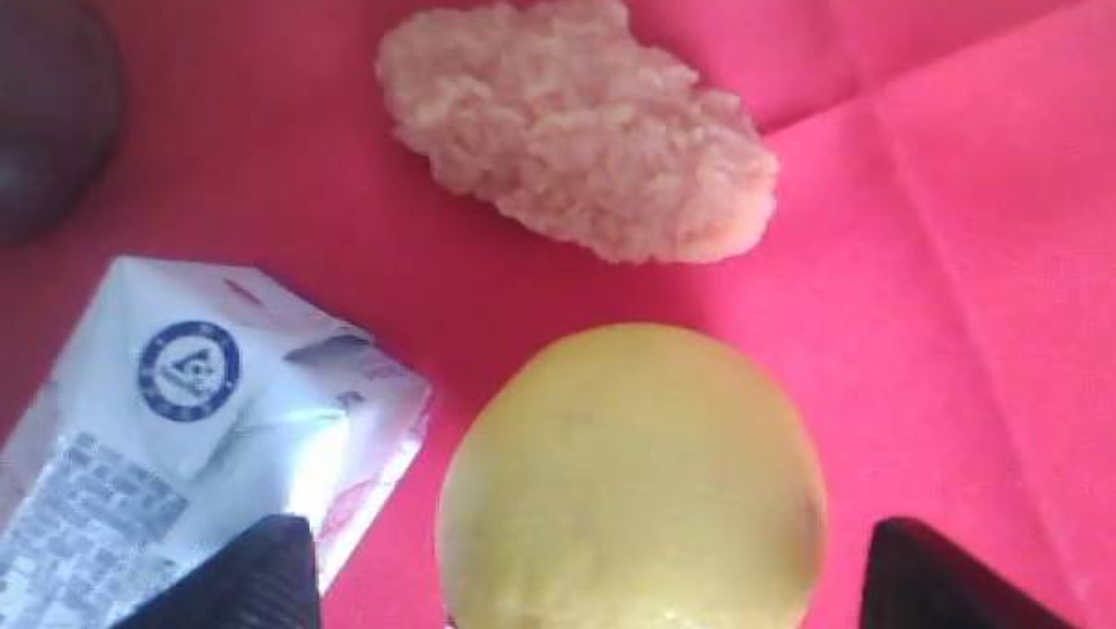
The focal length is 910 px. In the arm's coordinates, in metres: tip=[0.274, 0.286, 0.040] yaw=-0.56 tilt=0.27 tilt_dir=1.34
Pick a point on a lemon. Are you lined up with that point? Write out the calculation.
Lemon: at (627, 531)
Going straight down, the gripper lands at: (599, 584)
Gap right in the image ≈ 0.003 m
Gap up in the image ≈ 0.010 m
Image right, in the arm's axes = (cos(yaw), sin(yaw)) = (cos(-0.56), sin(-0.56)) = (0.847, -0.531)
Image up, in the arm's axes = (-sin(yaw), cos(yaw)) = (0.531, 0.847)
Move = gap right × image right + gap up × image up = 0.003 × (0.847, -0.531) + 0.010 × (0.531, 0.847) = (0.008, 0.007) m
New position = tip + move = (0.274, 0.286) + (0.008, 0.007) = (0.282, 0.293) m
Distance to move = √(0.008² + 0.007²) = 0.011 m
Lined up (within 0.02 m)? 0.011 < 0.02, so yes
